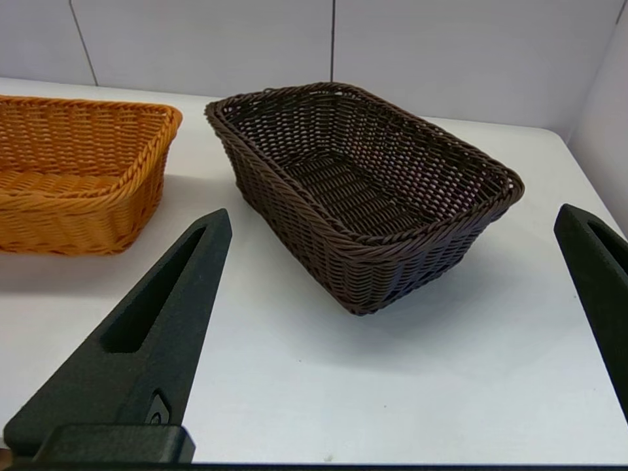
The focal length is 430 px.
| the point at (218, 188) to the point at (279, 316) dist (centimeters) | 22.4 |
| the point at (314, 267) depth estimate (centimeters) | 39.0 |
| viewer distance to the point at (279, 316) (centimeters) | 37.2 |
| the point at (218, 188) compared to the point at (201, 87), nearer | point at (218, 188) |
